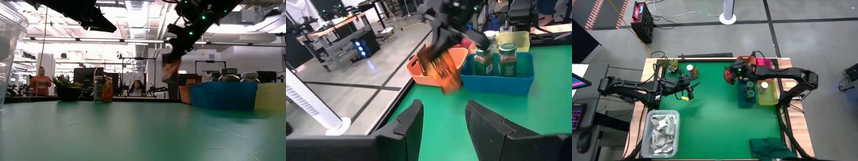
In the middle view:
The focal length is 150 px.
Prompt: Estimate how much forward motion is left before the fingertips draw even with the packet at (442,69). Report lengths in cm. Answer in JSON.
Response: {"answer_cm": 24.1}

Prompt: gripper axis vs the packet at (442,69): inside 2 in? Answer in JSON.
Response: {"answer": true}

